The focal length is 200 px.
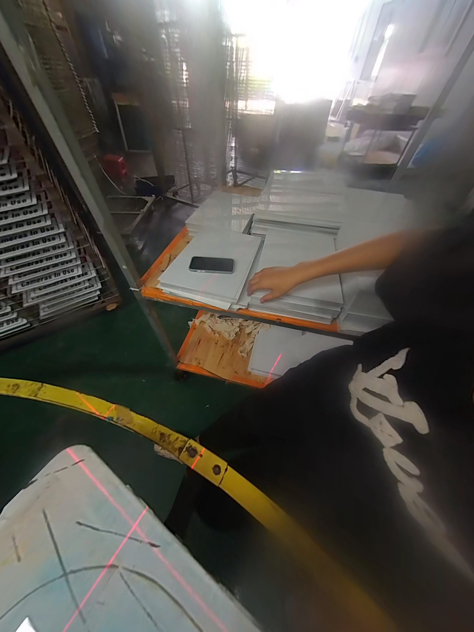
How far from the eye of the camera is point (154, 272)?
72.7cm

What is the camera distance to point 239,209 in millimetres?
865

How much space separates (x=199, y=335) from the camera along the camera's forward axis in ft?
4.29

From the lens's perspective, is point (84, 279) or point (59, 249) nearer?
point (59, 249)

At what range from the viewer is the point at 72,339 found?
1339 mm

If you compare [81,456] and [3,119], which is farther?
[3,119]

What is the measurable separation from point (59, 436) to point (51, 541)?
1.72m

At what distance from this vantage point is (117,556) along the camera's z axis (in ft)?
0.83

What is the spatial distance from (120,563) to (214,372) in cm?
90.2

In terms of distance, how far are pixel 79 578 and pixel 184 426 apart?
90.2 cm

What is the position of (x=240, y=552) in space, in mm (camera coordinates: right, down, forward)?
(9, 550, 467)

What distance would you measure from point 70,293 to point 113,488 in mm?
1365

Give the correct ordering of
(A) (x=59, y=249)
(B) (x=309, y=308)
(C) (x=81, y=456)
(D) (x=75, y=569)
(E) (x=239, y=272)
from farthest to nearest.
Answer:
(A) (x=59, y=249)
(E) (x=239, y=272)
(B) (x=309, y=308)
(C) (x=81, y=456)
(D) (x=75, y=569)

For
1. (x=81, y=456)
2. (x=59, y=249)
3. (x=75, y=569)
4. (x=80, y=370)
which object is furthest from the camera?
(x=80, y=370)

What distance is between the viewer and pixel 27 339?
4.150 ft

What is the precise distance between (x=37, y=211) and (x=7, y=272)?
0.36 m

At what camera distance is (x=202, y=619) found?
0.752 ft

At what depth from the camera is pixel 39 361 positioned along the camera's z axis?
119.3cm

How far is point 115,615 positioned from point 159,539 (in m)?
0.07

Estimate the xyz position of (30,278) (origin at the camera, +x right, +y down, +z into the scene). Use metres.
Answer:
(-1.124, -0.206, 1.089)

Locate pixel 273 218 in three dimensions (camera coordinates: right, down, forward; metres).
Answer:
(0.144, -0.384, 0.794)

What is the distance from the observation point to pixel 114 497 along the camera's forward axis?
0.29m

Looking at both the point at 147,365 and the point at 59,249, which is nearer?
the point at 59,249
